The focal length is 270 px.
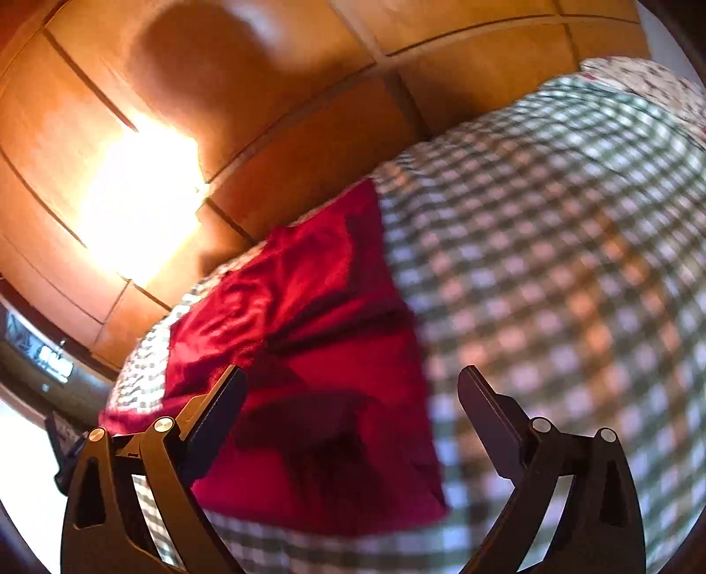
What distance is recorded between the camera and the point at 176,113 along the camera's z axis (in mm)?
304

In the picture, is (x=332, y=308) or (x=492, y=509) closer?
(x=492, y=509)

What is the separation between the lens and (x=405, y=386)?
0.170 m

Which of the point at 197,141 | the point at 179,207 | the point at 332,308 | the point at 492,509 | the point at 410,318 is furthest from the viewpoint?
the point at 179,207

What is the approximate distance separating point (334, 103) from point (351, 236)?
0.260 m

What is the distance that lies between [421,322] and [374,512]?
5.47 inches

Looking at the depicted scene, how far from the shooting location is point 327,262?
0.253 m

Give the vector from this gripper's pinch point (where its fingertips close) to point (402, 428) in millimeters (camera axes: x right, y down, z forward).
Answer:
(29, 45, 24)

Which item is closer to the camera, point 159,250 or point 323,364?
point 323,364

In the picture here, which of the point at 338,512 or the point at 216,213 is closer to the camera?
the point at 338,512

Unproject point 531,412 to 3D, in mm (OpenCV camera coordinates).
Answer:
(102, 67, 123)

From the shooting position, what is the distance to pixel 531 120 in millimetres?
247

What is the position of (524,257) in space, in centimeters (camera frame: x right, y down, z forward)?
(13.3, -3.1, 18.3)

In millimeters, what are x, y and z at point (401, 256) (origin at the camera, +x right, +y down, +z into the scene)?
(44, -37, 249)

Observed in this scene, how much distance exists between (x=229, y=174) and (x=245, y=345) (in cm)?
32.7

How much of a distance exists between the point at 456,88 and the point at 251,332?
462mm

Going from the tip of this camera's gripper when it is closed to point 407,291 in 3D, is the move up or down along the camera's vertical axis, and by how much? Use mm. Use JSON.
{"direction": "up", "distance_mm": 41}

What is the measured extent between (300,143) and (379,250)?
0.910 ft

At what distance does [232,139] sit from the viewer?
1.198ft

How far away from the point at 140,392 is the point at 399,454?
65.4 cm

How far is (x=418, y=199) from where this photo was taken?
273mm

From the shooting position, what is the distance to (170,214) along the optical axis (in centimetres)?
45.1

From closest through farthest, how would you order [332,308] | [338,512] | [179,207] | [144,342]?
[338,512]
[332,308]
[179,207]
[144,342]

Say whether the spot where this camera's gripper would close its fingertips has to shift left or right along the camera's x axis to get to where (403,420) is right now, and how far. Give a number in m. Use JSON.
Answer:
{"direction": "right", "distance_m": 0.030}

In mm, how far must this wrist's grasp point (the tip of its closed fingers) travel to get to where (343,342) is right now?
87

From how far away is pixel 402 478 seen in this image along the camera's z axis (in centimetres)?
13.2

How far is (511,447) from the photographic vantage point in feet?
0.204
